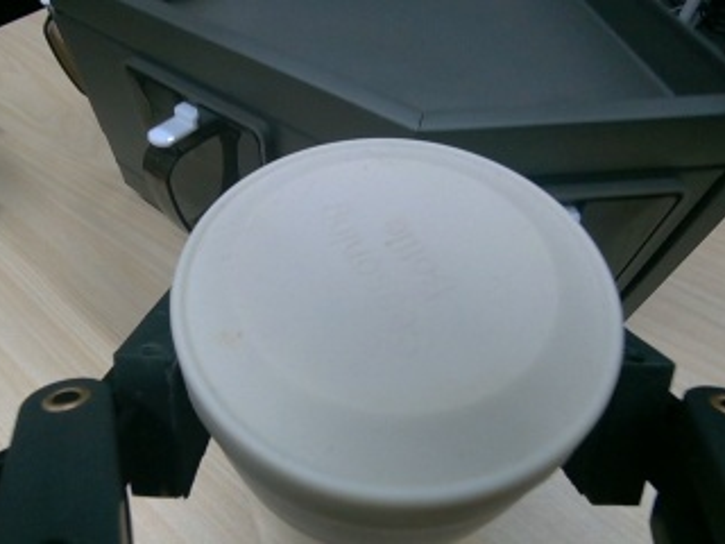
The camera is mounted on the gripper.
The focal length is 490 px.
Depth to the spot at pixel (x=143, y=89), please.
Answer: 0.216 m
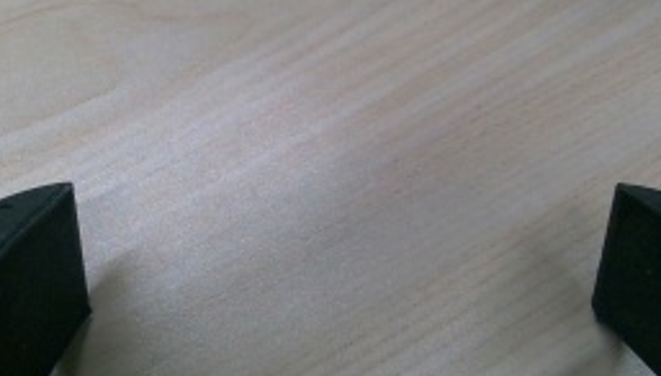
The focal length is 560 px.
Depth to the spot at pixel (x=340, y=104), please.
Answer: 0.146 m
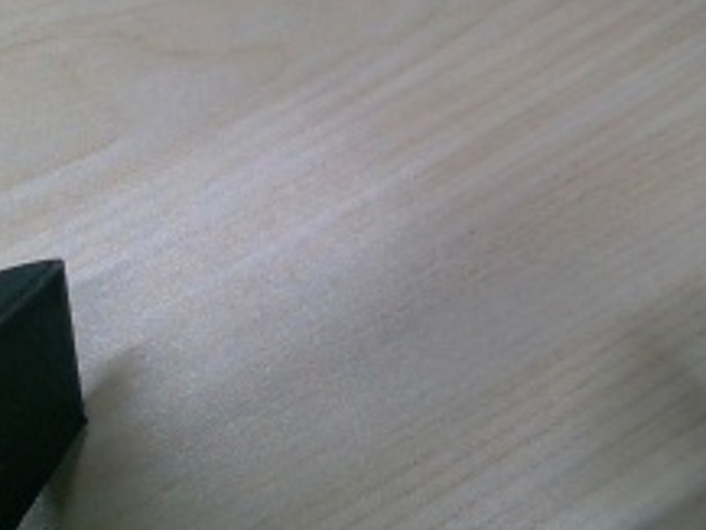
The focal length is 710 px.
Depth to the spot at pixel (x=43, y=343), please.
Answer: 0.088 m
